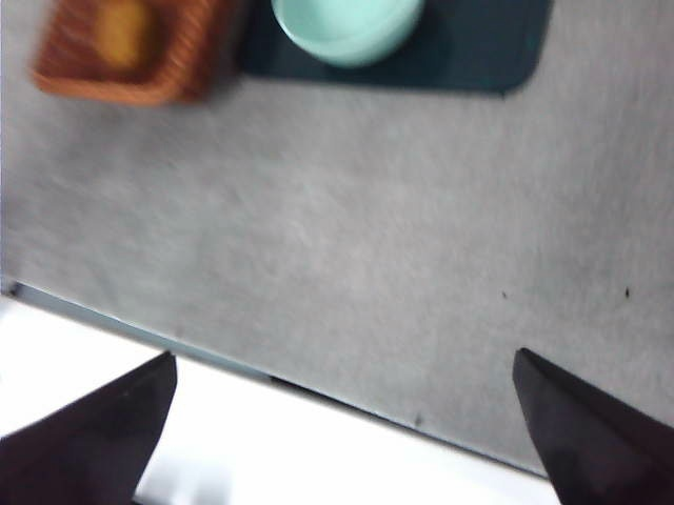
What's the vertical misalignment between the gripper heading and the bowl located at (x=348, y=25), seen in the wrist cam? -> Roughly 10.4 cm up.
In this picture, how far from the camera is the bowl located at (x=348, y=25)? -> It's about 40.7 cm away.
